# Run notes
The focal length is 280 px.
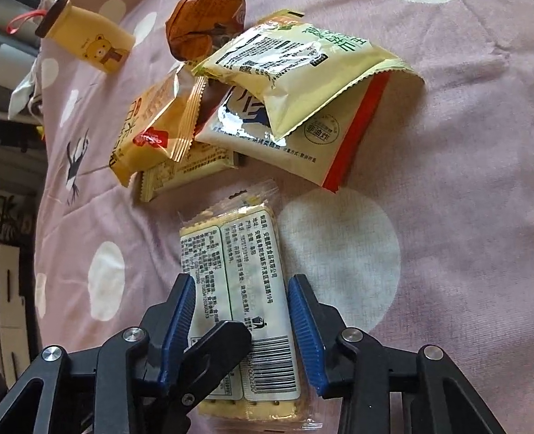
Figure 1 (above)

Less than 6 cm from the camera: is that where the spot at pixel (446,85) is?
nope
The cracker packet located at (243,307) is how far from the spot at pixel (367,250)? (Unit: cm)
6 cm
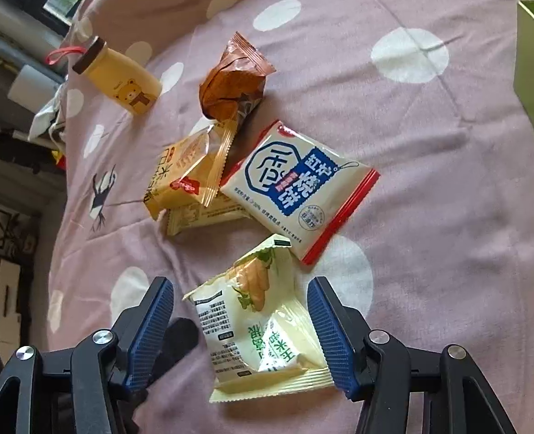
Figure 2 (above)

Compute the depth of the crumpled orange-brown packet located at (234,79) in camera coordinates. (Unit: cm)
21 cm
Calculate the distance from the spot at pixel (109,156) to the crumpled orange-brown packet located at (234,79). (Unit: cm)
28 cm
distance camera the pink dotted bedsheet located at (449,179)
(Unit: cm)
14 cm
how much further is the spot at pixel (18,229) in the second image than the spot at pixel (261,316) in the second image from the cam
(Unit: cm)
149 cm
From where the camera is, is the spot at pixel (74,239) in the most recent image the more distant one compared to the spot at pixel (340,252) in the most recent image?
yep
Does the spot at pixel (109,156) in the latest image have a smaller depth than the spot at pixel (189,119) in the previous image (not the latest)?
nope
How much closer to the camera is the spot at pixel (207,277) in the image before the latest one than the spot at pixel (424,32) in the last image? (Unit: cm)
4 cm
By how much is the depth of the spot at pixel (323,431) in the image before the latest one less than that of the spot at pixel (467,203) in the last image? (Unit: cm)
3 cm
